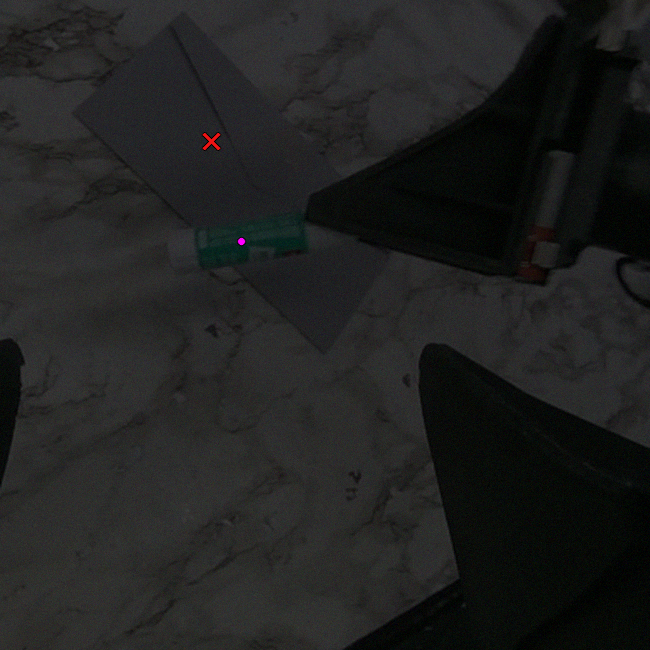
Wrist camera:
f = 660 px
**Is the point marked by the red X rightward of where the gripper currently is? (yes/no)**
no

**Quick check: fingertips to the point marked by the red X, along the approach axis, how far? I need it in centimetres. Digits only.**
26.2

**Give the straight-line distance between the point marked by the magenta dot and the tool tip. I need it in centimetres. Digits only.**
13.6

